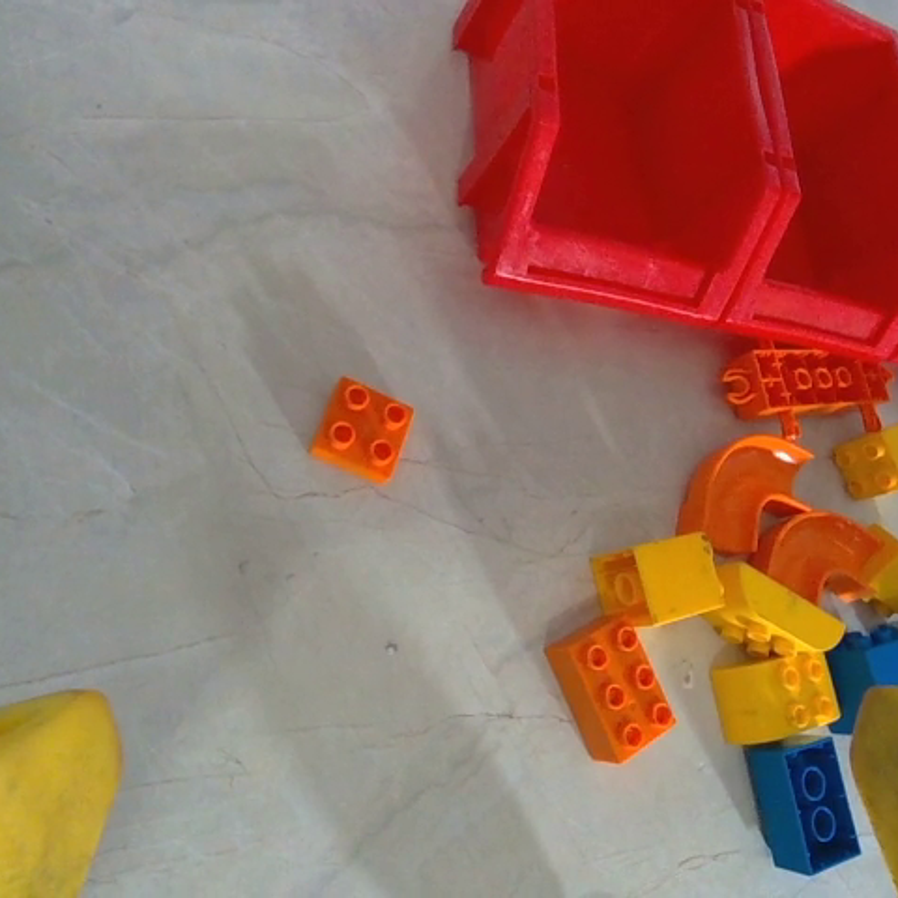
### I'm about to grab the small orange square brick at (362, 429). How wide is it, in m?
0.032 metres

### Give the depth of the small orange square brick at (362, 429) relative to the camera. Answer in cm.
27.5 centimetres

